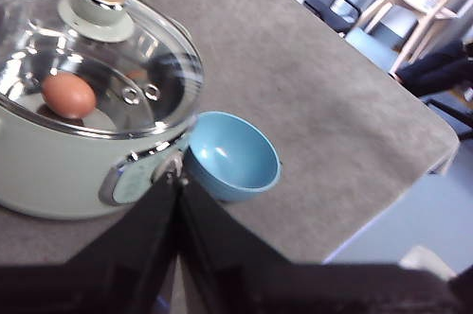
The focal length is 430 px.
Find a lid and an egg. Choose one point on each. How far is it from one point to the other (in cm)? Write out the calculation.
Lid: pixel (25, 26), depth ~ 44.8 cm
Egg: pixel (69, 95), depth ~ 42.8 cm
Gap across the image ~ 8.8 cm
Depth gap = 44.8 - 42.8 = 2.0 cm
Total distance = sqrt(gap across the image**2 + depth gap**2) = sqrt(8.8**2 + 2.0**2) = 9.0 cm
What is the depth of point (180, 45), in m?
0.488
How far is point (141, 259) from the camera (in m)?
0.080
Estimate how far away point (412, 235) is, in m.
1.698
